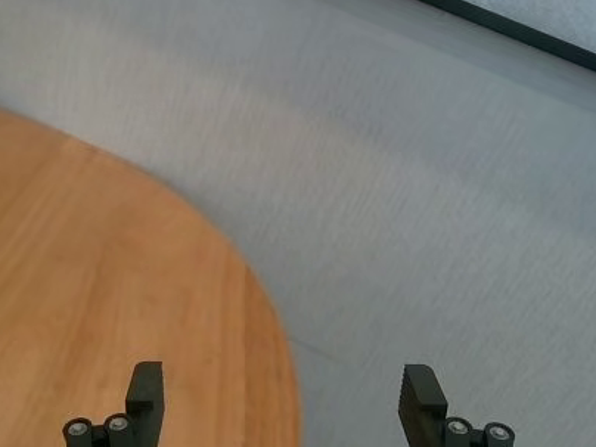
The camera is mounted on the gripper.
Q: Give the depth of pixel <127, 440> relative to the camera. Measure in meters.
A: 0.131 m.
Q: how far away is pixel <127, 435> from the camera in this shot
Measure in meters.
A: 0.133 m.
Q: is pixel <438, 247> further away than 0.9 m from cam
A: Nope.
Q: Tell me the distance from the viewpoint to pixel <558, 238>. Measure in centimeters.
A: 53.4 cm.
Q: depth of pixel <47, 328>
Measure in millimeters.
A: 343 mm.
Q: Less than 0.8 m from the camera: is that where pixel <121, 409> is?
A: Yep.
